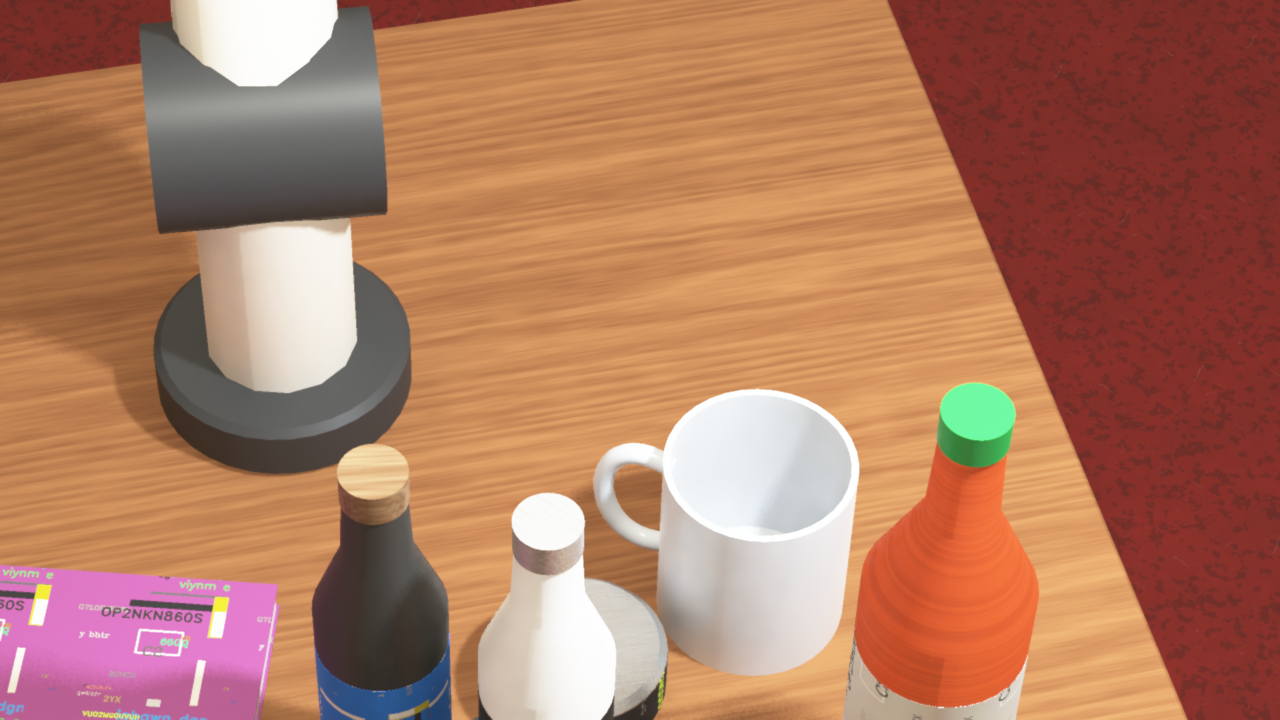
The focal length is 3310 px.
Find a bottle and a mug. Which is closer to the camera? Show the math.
Bottle: pixel (948, 585), depth ≈ 137.1 cm
Mug: pixel (754, 491), depth ≈ 163.9 cm
Compare the depths: 137.1 < 163.9
Answer: bottle
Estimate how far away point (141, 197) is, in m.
1.803
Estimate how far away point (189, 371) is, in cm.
167.6
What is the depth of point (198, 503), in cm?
166.5
